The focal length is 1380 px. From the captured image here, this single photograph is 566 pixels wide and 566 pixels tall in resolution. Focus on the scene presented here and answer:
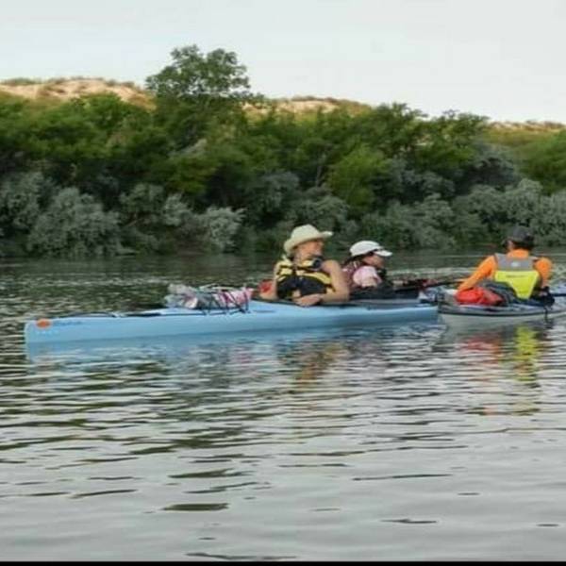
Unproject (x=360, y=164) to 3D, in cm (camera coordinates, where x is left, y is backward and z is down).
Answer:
(-369, -6556, -561)

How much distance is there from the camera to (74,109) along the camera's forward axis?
203 feet

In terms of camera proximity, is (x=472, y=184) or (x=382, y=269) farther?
(x=472, y=184)

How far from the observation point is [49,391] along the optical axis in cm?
1205

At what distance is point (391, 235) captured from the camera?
64.9m

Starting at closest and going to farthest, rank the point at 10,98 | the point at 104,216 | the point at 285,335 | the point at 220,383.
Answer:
1. the point at 220,383
2. the point at 285,335
3. the point at 104,216
4. the point at 10,98

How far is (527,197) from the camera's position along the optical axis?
6825cm

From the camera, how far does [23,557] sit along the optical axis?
6.15m

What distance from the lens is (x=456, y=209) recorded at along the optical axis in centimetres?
6950

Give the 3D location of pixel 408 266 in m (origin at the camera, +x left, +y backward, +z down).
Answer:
(-3.91, -42.88, -0.51)

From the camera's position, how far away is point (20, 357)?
15039 mm

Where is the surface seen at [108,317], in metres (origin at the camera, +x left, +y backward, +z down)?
(2.07, -16.44, 0.41)

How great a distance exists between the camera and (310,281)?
18.0 meters

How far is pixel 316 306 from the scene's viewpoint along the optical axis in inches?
712

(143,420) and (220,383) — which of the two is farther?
(220,383)

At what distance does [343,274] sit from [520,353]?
14.1 feet

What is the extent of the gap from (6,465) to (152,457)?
0.89m

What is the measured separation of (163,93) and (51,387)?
54251mm

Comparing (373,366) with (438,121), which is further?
(438,121)

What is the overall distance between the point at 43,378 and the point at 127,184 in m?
48.3

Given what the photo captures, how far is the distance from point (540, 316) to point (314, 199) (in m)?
47.0

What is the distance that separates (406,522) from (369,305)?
1205cm

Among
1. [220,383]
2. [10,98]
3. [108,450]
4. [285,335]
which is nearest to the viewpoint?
[108,450]
